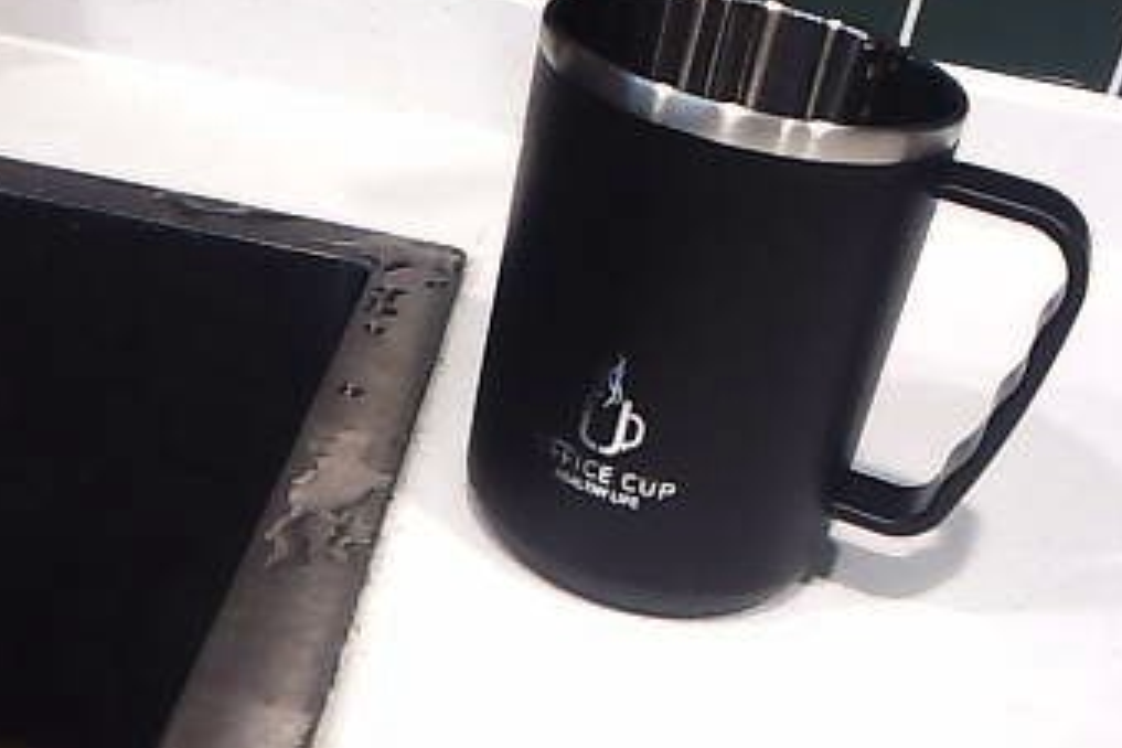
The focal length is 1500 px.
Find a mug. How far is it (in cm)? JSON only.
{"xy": [736, 163], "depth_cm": 26.0}
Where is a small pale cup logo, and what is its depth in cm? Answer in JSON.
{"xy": [610, 428], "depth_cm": 29.0}
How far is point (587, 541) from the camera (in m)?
0.303
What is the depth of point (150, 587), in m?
0.475
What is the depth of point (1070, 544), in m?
0.370
